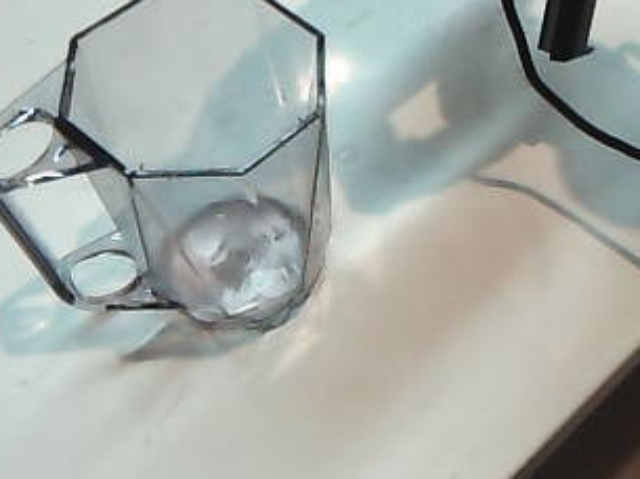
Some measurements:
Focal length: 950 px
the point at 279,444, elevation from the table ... 0.0 in
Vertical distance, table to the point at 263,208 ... 2.8 in
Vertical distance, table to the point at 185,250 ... 2.2 in
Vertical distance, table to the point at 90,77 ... 3.7 in
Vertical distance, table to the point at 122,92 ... 3.2 in
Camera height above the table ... 12.3 in
